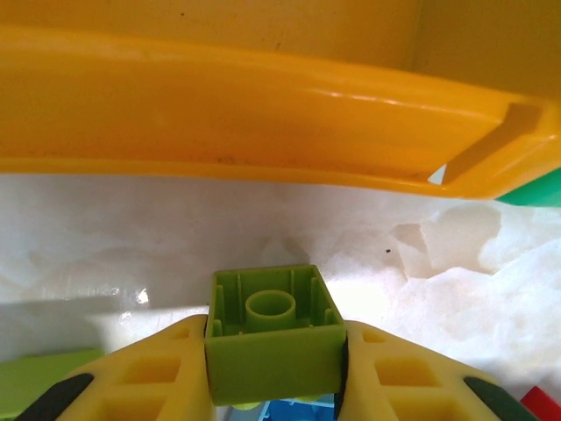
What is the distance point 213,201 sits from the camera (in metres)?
0.096

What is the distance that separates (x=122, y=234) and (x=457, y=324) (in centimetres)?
12.0

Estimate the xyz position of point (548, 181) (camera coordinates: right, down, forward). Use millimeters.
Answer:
(51, -6, 63)

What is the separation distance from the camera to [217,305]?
3.56 inches

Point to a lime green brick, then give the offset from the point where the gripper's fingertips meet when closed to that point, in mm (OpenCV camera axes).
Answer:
(271, 306), offset (-2, -9, -1)

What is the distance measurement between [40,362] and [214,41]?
0.324ft

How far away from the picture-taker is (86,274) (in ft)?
0.315

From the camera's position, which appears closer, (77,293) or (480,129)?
(480,129)

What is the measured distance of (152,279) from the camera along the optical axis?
0.100 meters

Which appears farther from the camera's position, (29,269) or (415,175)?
(29,269)

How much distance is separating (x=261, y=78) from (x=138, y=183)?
0.059m

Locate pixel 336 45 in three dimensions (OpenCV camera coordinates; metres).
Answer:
(0.015, -0.042, 0.086)

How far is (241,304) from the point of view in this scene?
9.7 cm

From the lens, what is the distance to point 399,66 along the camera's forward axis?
0.091 meters

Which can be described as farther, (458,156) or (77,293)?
(77,293)

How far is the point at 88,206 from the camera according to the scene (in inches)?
3.56

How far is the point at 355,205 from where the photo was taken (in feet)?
0.343

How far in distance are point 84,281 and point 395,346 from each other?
0.084 meters
